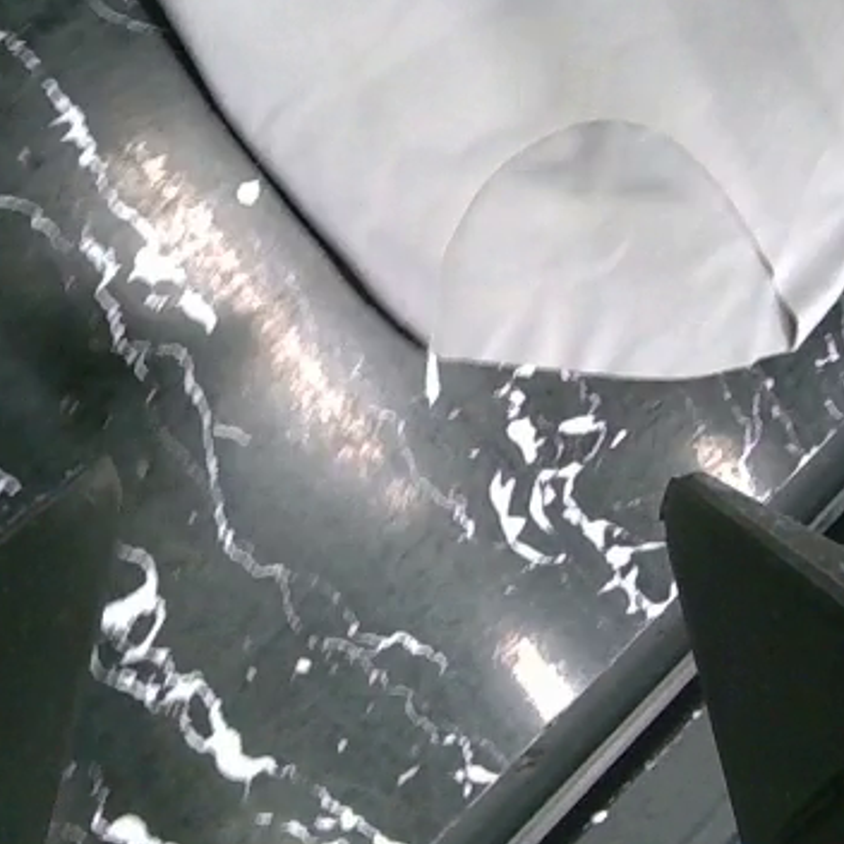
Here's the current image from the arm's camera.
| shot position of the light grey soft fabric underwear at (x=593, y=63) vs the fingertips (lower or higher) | higher |
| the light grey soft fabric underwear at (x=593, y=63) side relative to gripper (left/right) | right |
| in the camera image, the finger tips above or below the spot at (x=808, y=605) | above |
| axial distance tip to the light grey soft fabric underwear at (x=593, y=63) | 0.165 m |
